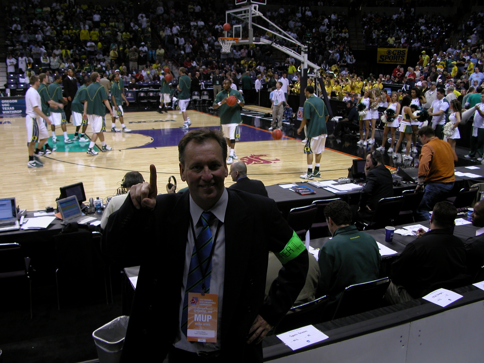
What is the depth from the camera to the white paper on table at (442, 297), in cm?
275.0
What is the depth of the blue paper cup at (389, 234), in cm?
421.9
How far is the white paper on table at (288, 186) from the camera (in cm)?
625.0
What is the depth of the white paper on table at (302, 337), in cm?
228.5
